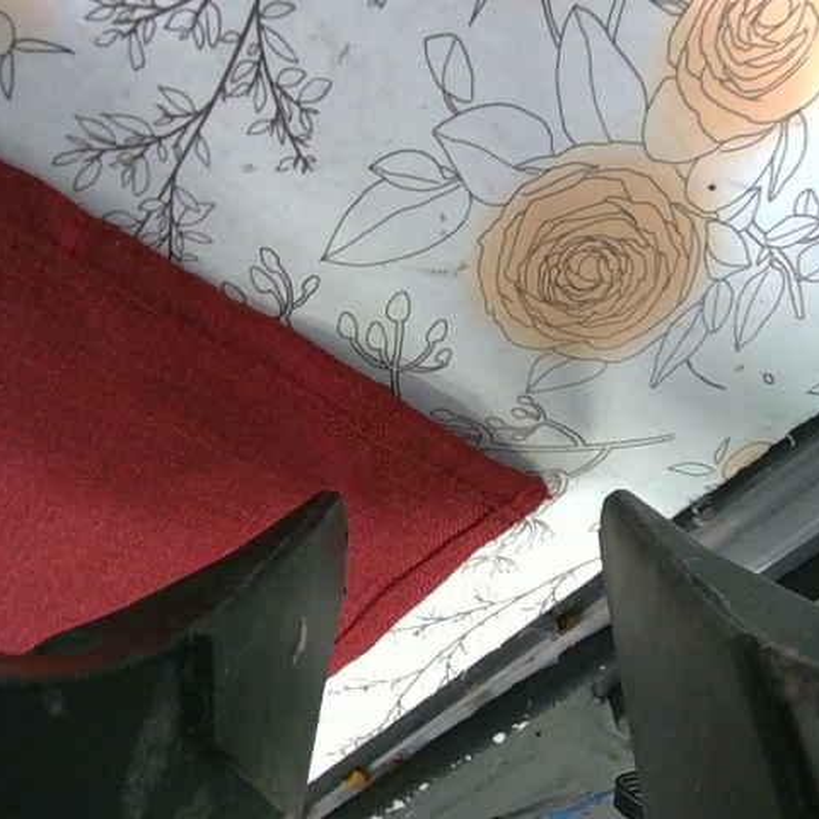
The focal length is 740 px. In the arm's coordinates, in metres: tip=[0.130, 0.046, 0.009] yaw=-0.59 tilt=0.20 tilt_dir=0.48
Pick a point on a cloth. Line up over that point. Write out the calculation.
Cloth: pixel (41, 425)
Where the gripper would land: (471, 485)
Error right in the image ≈ -0.080 m
Error up in the image ≈ 0.022 m
Image right, in the arm's axes = (cos(yaw), sin(yaw)) = (cos(-0.59), sin(-0.59)) = (0.831, -0.556)
Image up, in the arm's axes = (-sin(yaw), cos(yaw)) = (0.556, 0.831)
Move = error right × image right + error up × image up = -0.080 × (0.831, -0.556) + 0.022 × (0.556, 0.831) = (-0.054, 0.063) m
New position = tip + move = (0.130, 0.046) + (-0.054, 0.063) = (0.076, 0.109) m
Distance to move = √((-0.054)² + 0.063²) = 0.083 m
Lined up to begin with (within 0.02 m)? 0.083 ≥ 0.02, so no
